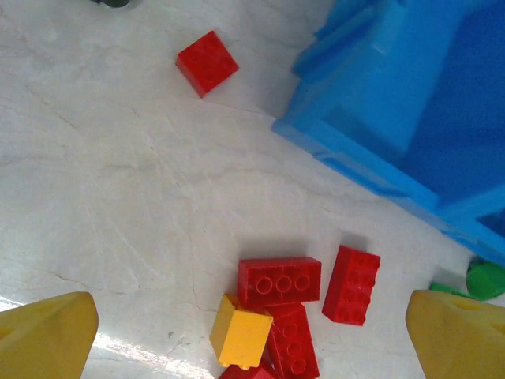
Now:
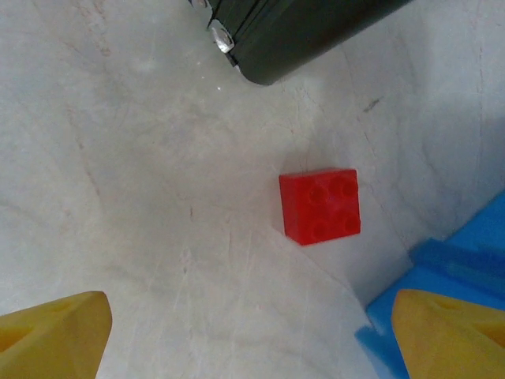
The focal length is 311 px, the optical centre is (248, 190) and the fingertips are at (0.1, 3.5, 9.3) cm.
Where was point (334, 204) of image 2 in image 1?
[211, 57]
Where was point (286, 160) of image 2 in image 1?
[173, 50]
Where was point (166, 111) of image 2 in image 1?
[82, 58]
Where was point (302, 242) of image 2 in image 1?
[206, 90]
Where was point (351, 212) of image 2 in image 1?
[225, 56]
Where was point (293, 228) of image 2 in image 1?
[197, 87]
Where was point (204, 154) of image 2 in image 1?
[121, 72]
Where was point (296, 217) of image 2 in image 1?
[193, 77]
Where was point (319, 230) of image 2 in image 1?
[210, 76]
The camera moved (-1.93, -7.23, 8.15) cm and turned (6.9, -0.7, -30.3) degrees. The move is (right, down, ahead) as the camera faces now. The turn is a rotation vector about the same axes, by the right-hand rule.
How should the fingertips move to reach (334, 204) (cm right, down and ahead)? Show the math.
In image 1: (211, 57)
Lens distortion: small
With the camera's turn undone = (211, 57) rotated by (-6.9, 0.7, 30.3) degrees = (276, 98)
Shift in y = 98 − 204 = -106 px
Pixels from centre = 98 − 190 = -92 px
Depth = (focal length × move down − pixels from centre × move ahead) ÷ shift = (311 × (-7.23) − (-92) × 8.15) ÷ (-106) = (-2248.53 − (-749.8)) ÷ (-106) = -1498.73 ÷ (-106) = 14.1 cm
Right of the camera = (x − centre x) × depth ÷ focal length = (334 − 248) × 14.1 ÷ 311 = 3.9 cm
Down from the camera = (y − centre y) × depth ÷ focal length = (204 − 190) × 14.1 ÷ 311 = 0.6 cm
From the fingertips = (right, down, depth) − fingertips = (3.9, 0.6, 14.1) − (0.1, 3.5, 9.3) = (3.8, -2.9, 4.8) cm
If I closed now, would that point be between the fingertips? no
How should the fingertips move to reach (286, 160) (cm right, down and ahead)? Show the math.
In image 1: (173, 50)
Lens distortion: small
With the camera's turn undone = (173, 50) rotated by (-6.9, 0.7, 30.3) degrees = (248, 75)
Shift in y = 75 − 160 = -85 px
Pixels from centre = 75 − 190 = -115 px
Depth = (focal length × move down − pixels from centre × move ahead) ÷ shift = (311 × (-7.23) − (-115) × 8.15) ÷ (-85) = (-2248.53 − (-937.25)) ÷ (-85) = -1311.28 ÷ (-85) = 15.4 cm
Right of the camera = (x − centre x) × depth ÷ focal length = (286 − 248) × 15.4 ÷ 311 = 1.9 cm
Down from the camera = (y − centre y) × depth ÷ focal length = (160 − 190) × 15.4 ÷ 311 = -1.5 cm
From the fingertips = (right, down, depth) − fingertips = (1.9, -1.5, 15.4) − (0.1, 3.5, 9.3) = (1.8, -5.0, 6.1) cm
If I closed now, would that point be between the fingertips? no
